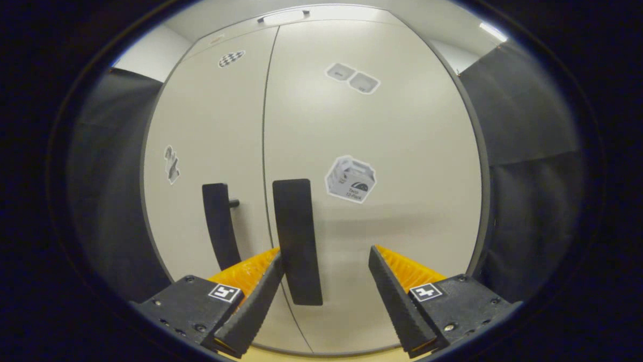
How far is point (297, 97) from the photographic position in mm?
171

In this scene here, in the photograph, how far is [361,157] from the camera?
0.165 metres

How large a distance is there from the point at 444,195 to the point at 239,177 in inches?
9.05

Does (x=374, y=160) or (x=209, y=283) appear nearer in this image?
(x=209, y=283)

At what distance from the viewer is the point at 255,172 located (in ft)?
0.566

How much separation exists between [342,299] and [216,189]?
0.201m

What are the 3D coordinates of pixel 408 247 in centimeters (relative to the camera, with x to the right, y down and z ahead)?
(9.7, 8.4, 16.0)

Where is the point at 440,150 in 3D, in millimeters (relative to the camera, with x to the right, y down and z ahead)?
(135, -39, 158)

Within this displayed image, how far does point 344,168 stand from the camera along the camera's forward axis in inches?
6.56

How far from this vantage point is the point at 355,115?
0.166m

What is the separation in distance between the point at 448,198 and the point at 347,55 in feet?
0.782

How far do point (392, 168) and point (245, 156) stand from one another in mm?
156

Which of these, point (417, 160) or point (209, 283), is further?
point (417, 160)

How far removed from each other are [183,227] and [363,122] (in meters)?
0.283

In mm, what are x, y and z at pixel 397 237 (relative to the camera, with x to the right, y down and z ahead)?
(81, 68, 161)

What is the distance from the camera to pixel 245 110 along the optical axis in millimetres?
175

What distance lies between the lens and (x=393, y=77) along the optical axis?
16.3 centimetres

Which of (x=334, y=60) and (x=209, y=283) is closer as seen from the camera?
(x=209, y=283)

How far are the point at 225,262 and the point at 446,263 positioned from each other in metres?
0.262

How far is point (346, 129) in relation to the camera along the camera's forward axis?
0.548 feet

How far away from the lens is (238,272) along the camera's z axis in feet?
0.307
